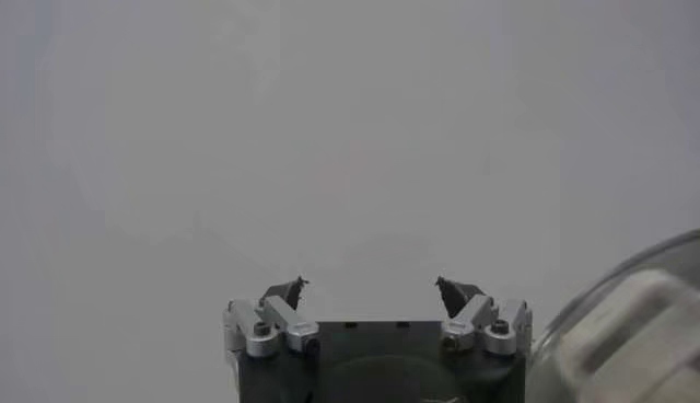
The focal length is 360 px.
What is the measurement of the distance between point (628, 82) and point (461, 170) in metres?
0.29

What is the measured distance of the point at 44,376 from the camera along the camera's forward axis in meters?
0.47

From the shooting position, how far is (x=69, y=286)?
480 millimetres

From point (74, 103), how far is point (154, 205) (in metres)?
0.18

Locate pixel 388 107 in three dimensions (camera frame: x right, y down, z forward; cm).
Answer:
(5.5, -14.1, 53.6)

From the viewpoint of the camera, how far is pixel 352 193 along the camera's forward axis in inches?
20.61

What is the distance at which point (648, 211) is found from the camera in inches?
20.65

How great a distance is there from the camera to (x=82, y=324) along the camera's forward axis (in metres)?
0.48

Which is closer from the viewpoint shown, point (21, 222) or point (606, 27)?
point (21, 222)

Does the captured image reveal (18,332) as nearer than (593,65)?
Yes

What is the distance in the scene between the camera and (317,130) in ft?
1.73

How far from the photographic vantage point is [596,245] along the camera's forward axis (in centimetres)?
52.3

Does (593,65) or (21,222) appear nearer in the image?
(21,222)

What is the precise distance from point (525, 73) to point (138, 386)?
71.5 cm

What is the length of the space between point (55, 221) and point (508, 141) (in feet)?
2.13

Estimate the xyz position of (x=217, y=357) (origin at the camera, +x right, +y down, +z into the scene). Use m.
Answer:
(-0.187, 0.214, 0.497)

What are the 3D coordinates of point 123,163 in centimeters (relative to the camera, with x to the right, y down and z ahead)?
(-31.9, -5.5, 49.8)

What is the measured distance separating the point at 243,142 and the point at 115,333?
1.024 ft

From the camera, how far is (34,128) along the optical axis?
1.610 ft

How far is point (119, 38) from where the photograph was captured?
1.691 ft

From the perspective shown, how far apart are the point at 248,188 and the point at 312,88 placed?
6.87 inches
